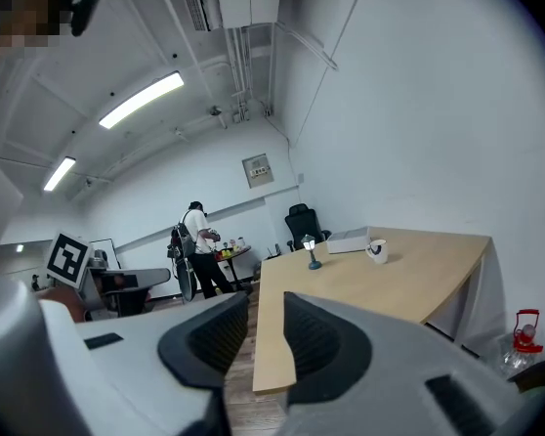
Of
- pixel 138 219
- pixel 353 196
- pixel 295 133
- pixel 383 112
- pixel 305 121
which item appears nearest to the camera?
pixel 383 112

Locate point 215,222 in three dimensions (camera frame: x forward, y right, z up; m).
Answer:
(2.630, -1.069, -0.081)

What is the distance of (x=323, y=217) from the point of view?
2176 millimetres

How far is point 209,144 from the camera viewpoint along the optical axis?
2514 millimetres

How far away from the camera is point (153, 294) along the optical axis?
2.53 metres

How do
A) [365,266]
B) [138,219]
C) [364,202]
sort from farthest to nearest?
[138,219] → [364,202] → [365,266]

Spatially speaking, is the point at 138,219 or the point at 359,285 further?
the point at 138,219

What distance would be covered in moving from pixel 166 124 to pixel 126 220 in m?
2.21

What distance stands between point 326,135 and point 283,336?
1.66 m

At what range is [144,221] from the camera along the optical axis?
2.42 metres

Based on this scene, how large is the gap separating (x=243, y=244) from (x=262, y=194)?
0.94 meters

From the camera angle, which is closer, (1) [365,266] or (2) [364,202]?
(1) [365,266]

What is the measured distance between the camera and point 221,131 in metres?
2.53

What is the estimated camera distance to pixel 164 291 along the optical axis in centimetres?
254.7

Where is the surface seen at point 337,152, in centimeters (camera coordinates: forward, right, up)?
(131.7, 63.7, 64.1)

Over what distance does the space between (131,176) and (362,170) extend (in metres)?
4.08

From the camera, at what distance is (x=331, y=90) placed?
99.5cm

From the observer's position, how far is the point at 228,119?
95.39 inches

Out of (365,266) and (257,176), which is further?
(257,176)

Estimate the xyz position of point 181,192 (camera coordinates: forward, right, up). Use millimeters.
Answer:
(2486, -1730, 500)

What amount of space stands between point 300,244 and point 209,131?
8.939ft

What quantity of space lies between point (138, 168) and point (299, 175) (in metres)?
3.39

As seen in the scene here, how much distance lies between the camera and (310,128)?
1.64 metres
